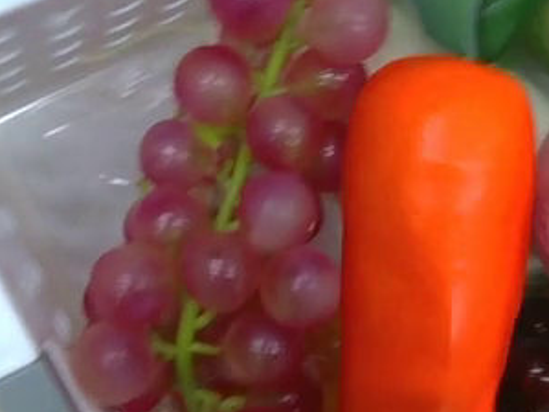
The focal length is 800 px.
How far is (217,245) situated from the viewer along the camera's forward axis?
7.03 inches

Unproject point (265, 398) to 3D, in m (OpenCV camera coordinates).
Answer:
(-0.002, 0.044, 0.184)

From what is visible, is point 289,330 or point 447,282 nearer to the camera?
point 447,282

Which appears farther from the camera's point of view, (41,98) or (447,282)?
(41,98)

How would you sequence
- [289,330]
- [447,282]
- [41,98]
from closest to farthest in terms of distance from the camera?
1. [447,282]
2. [289,330]
3. [41,98]

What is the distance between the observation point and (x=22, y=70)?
0.20 meters

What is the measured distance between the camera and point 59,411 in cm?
15.2

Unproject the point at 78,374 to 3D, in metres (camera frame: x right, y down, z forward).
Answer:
(-0.042, 0.037, 0.177)

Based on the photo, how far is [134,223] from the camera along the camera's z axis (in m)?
0.18

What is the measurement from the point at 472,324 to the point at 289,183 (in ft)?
0.19

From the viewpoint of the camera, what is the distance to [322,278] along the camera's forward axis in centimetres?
18.3

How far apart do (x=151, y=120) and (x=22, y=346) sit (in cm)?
10.2

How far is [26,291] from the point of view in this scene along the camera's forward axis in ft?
0.57

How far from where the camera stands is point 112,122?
23.5cm

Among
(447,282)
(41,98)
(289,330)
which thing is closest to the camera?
(447,282)

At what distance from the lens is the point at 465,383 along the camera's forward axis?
5.64 inches

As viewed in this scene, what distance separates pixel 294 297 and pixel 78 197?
0.270 feet

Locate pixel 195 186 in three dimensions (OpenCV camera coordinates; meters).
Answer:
(-0.018, -0.004, 0.185)

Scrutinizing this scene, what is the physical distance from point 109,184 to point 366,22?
9.3 centimetres

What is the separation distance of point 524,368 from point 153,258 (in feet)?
0.34

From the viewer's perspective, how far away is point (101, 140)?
23.4 centimetres

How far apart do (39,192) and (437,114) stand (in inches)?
4.97
